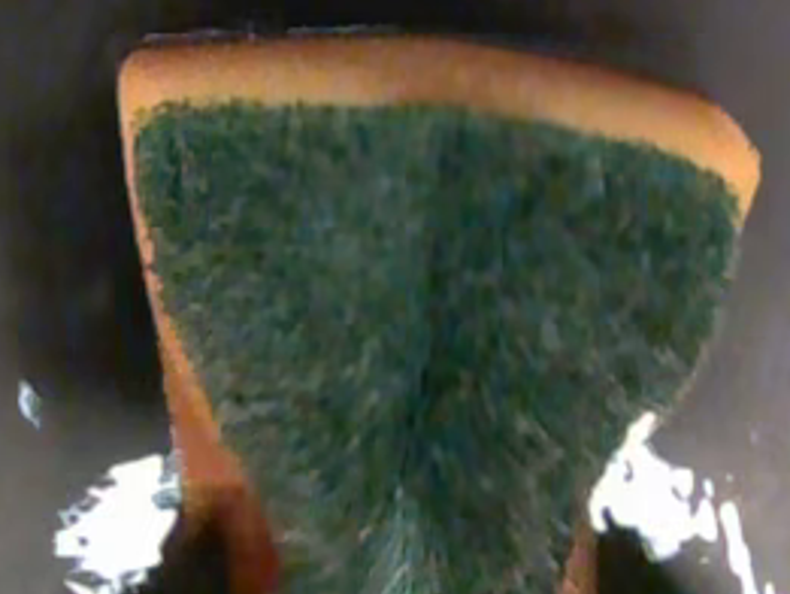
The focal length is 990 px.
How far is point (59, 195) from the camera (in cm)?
10.1
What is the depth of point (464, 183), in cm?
8.2
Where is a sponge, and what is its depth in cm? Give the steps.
Location: (443, 210)
Opposite edges: (167, 386), (682, 386)
Span in the image = 682 - 167 = 515 px
True span ≈ 4.4 cm
Depth = focal length · true span / span in the image = 990 · 4.4 / 515 = 8.5 cm
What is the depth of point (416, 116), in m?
0.081
